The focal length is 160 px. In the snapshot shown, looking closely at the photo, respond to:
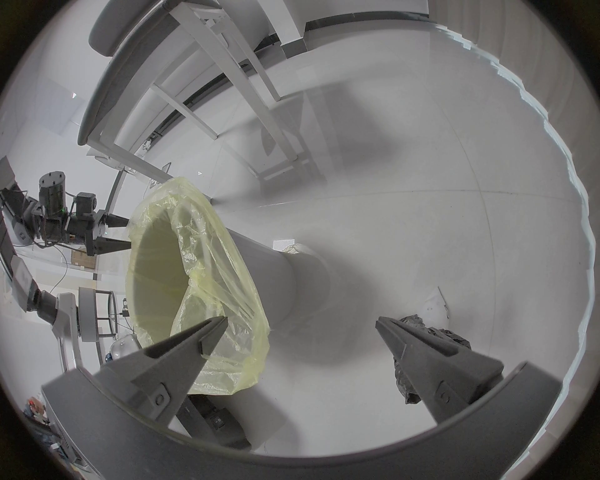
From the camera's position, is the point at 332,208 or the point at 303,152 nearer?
the point at 332,208

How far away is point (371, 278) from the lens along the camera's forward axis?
0.284 m

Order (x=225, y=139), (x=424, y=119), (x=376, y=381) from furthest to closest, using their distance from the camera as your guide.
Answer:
(x=225, y=139) > (x=424, y=119) > (x=376, y=381)

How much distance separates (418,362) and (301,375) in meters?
0.335

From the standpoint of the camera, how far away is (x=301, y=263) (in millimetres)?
344

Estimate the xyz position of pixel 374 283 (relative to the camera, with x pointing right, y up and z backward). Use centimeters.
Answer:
(14.1, -8.0, -28.0)

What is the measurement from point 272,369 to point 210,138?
0.942 metres

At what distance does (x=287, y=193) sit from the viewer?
1.306 feet

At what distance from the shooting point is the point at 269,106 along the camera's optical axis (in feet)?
1.774

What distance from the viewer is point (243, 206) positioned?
0.446 m

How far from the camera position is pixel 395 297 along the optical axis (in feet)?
0.853

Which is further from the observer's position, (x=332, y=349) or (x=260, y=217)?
(x=260, y=217)

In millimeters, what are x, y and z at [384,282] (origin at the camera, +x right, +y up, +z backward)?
(158, -77, -274)

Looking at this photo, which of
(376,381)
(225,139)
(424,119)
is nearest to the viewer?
(376,381)

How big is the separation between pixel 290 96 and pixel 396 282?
722 mm

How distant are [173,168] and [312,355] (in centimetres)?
110.5

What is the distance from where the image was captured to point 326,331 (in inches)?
11.51

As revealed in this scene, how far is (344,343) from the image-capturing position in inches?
10.76

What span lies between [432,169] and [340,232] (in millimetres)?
257

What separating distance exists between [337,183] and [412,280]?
25.6 centimetres

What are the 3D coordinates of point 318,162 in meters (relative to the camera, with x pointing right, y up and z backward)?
(0.050, 0.199, -0.385)

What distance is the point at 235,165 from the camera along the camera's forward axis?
1.674 ft

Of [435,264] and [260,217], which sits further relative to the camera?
[260,217]
